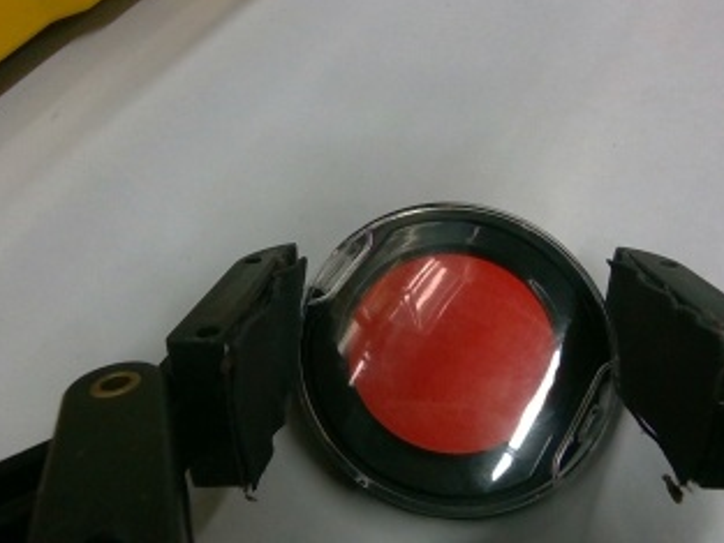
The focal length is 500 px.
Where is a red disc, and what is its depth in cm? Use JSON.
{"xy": [449, 340], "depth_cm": 8.8}
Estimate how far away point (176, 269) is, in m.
0.112
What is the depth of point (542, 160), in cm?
12.6
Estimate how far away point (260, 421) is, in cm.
7.3
